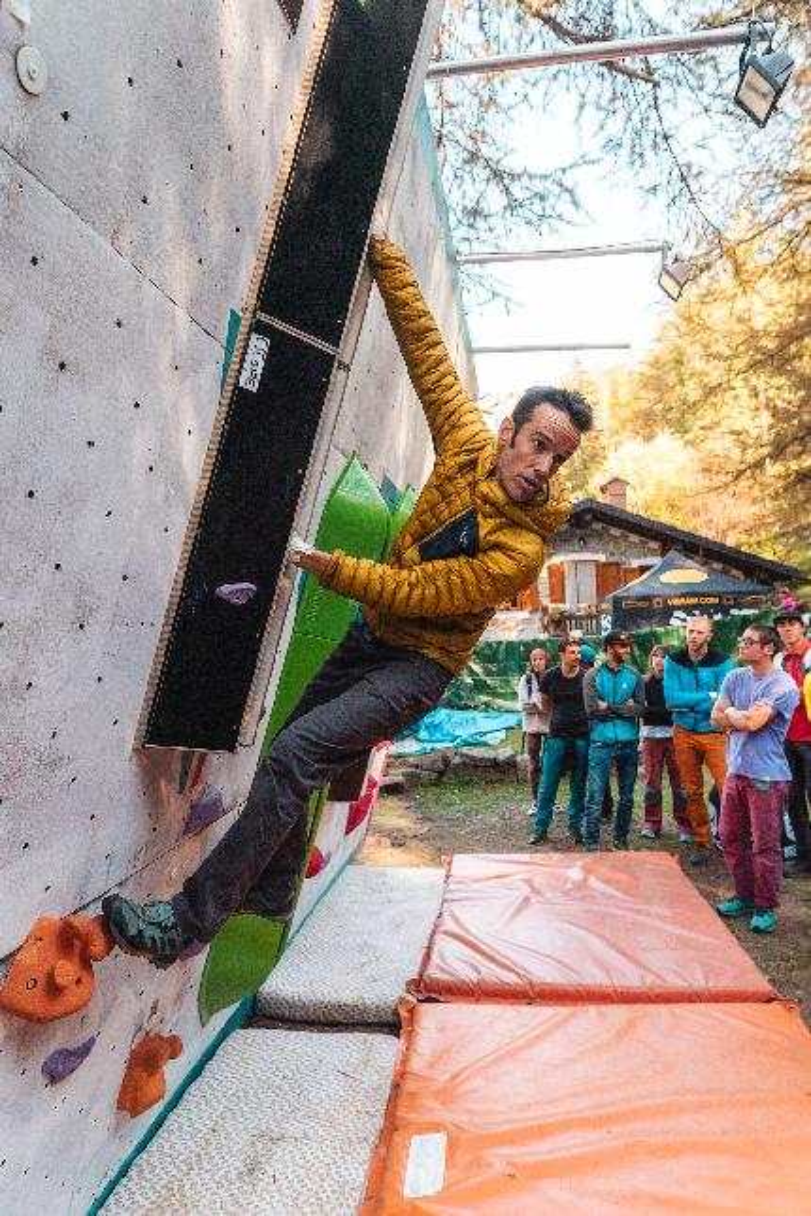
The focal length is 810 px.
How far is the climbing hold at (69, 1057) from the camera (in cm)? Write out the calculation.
Opposite edges: (42, 1076), (96, 1035)
Physical size ≈ 15.7 cm
Size in pixels = √((96 − 42)² + (1076 − 1035)²) = 68 px
Distance = focal length × physical size / size in pixels = 810 × 15.7 / 68 = 187.0 cm
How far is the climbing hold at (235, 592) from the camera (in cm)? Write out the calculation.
Opposite edges: (214, 591), (256, 591)
Physical size ≈ 10.7 cm
Size in pixels = 256 − 214 = 42 px
Distance = focal length × physical size / size in pixels = 810 × 10.7 / 42 = 206.4 cm
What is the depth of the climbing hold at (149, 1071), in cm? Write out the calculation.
Opposite edges: (165, 1033), (131, 1118)
Physical size ≈ 26.5 cm
Size in pixels = √((165 − 131)² + (1118 − 1033)²) = 92 px
Distance = focal length × physical size / size in pixels = 810 × 26.5 / 92 = 233.3 cm
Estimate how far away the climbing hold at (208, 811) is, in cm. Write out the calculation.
Opposite edges: (182, 833), (226, 803)
Physical size ≈ 17.1 cm
Size in pixels = √((226 − 182)² + (833 − 803)²) = 53 px
Distance = focal length × physical size / size in pixels = 810 × 17.1 / 53 = 261.3 cm
